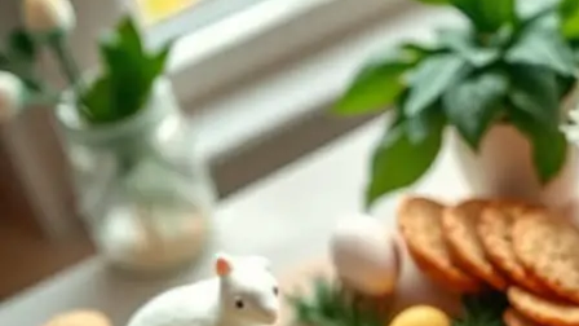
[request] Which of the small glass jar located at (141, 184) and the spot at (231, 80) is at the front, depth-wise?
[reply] small glass jar located at (141, 184)
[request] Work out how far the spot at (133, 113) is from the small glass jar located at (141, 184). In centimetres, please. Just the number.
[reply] 3
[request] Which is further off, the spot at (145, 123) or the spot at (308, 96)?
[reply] spot at (308, 96)
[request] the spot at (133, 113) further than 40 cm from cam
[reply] Yes.
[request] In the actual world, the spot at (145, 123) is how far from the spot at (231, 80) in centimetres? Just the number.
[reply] 16
